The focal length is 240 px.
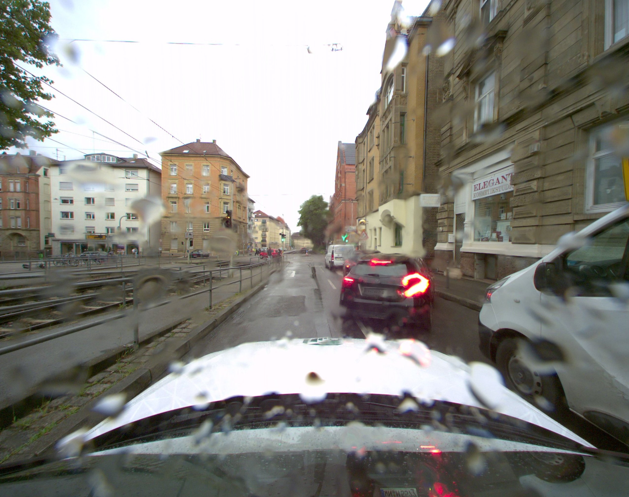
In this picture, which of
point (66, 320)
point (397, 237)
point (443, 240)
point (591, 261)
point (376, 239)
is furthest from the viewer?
point (376, 239)

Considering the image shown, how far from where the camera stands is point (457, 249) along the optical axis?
36.2ft

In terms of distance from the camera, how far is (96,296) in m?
7.95

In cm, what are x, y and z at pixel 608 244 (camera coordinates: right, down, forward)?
(198, -3, 156)

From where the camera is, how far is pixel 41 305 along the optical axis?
711cm

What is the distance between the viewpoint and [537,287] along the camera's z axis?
1.96 m

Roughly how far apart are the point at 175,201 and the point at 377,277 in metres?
51.8

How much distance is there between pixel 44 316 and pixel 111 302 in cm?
162

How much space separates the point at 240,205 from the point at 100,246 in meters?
27.8

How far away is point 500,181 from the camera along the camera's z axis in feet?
26.7

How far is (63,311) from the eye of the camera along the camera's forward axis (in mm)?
6593

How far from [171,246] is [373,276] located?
51.7 meters

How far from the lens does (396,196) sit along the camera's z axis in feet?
52.9

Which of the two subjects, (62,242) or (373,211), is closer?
(373,211)

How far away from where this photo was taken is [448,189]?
11.0m

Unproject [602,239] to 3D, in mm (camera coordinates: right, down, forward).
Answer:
(1980, -63, 1595)

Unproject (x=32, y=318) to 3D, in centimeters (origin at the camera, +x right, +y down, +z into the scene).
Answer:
(-688, 170, 597)

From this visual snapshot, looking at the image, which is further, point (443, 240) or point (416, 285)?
point (443, 240)

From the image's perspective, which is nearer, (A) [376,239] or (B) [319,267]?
(B) [319,267]

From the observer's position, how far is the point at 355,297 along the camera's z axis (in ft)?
15.3

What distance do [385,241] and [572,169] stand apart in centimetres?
1480

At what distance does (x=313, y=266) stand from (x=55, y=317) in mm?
16412

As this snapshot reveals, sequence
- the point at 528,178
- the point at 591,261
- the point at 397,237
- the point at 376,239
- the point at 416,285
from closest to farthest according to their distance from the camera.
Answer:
the point at 591,261 → the point at 416,285 → the point at 528,178 → the point at 397,237 → the point at 376,239
